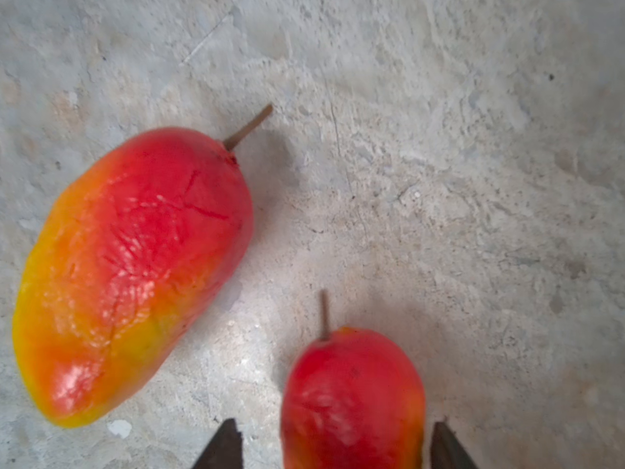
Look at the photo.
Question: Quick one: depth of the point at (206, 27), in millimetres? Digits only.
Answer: 124

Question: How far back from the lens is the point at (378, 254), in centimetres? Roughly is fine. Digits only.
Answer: 12

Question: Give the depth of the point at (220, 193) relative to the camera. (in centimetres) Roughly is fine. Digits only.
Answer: 9

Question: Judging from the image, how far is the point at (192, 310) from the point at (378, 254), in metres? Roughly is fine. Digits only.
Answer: 0.06

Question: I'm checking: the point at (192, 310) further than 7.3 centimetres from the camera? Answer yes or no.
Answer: yes

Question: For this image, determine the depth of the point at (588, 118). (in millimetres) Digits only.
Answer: 102

